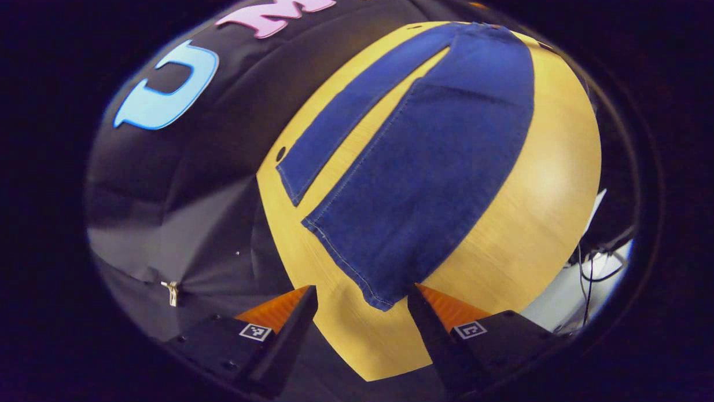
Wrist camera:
Checking: how far is the spot at 504,268 from my camera right now in mm? Leave out the unit.
105
Please report the distance between the lens and the spot at 372,176. (Unit: mm) Leave out the unit.
223
Depth reading at the spot at 209,203 in mm? Leave out the unit.
453
From the camera's viewpoint, is the spot at 403,214 closer in than the spot at 229,163?
Yep.
the depth at the spot at 348,208 in mm? Leave out the unit.
231
Give me the depth of the spot at 455,277. (Unit: mm) Leave out the unit.
131
how far away is the spot at 455,277 from the spot at 229,163
(Unit: mm) Leave out the unit.
622
